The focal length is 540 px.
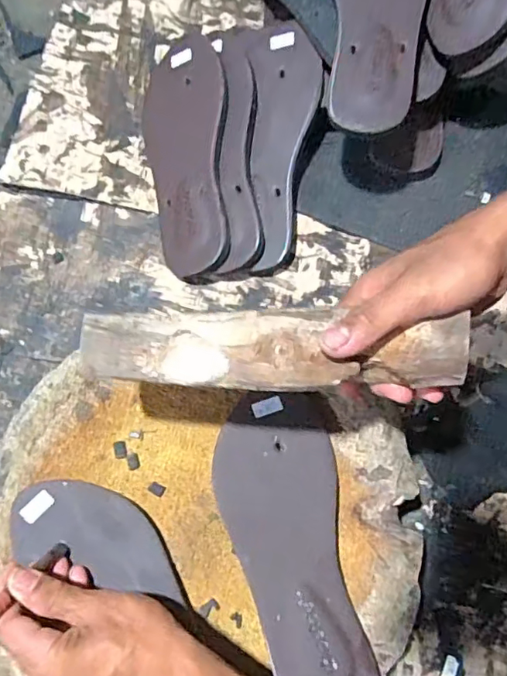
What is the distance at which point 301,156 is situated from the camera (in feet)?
1.849

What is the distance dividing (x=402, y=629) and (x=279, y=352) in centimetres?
24.2

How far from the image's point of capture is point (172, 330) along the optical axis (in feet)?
1.127

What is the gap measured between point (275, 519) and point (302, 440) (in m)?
0.066

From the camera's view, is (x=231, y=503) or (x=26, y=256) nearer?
(x=231, y=503)

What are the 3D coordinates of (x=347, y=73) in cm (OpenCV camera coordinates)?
(8.2, -22.8, 48.8)

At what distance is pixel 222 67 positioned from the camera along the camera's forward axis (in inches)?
22.03

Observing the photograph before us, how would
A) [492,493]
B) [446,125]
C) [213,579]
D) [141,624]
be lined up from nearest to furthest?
1. [141,624]
2. [213,579]
3. [492,493]
4. [446,125]

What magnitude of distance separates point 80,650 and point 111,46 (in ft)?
1.958

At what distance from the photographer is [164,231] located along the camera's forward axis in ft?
1.818

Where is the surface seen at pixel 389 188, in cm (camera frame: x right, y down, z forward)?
(14.3, -15.5, 58.4)

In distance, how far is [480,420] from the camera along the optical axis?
52.9 centimetres

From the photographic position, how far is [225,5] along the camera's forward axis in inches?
24.75

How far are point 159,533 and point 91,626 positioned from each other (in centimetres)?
10.0

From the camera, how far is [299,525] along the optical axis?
41.9cm

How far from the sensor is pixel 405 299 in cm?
31.5

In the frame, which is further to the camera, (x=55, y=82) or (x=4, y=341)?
(x=55, y=82)

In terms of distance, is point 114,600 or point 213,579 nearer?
point 114,600

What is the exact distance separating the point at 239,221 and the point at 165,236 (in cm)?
7.9

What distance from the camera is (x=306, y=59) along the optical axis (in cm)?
55.9

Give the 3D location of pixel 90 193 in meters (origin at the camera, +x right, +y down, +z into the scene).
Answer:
(-0.173, -0.150, 0.576)

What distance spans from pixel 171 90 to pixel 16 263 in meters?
0.239

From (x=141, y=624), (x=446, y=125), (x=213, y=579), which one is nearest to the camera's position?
(x=141, y=624)
